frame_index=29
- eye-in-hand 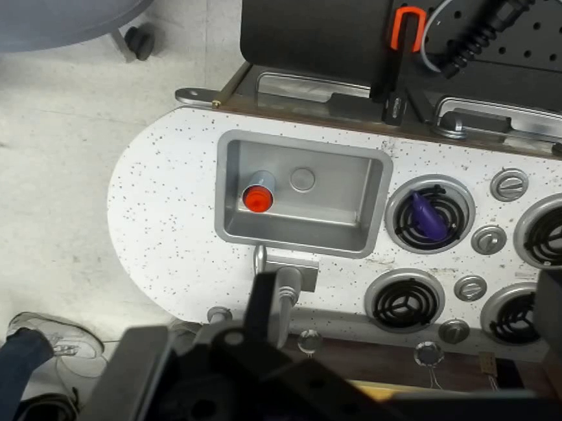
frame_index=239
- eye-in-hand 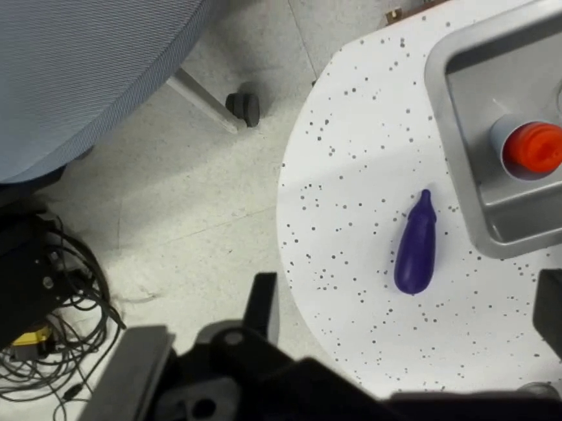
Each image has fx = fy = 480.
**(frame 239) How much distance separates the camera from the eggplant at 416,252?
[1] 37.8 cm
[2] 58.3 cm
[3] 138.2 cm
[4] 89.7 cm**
1

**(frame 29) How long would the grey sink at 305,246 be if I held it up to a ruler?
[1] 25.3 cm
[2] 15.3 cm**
1

